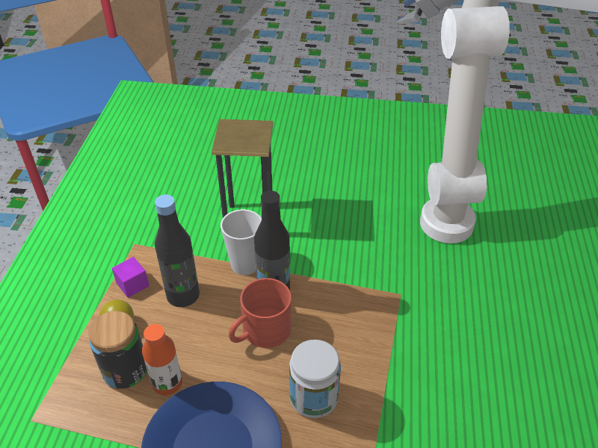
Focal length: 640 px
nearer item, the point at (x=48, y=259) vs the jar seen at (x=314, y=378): The jar seen at (x=314, y=378).
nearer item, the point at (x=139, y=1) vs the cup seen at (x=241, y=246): The cup seen at (x=241, y=246).
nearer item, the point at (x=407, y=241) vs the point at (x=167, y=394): The point at (x=167, y=394).
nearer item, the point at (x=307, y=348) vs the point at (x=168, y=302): The point at (x=307, y=348).
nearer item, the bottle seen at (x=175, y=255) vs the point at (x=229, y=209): The bottle seen at (x=175, y=255).
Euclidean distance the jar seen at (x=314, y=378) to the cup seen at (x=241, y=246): 0.305 m.
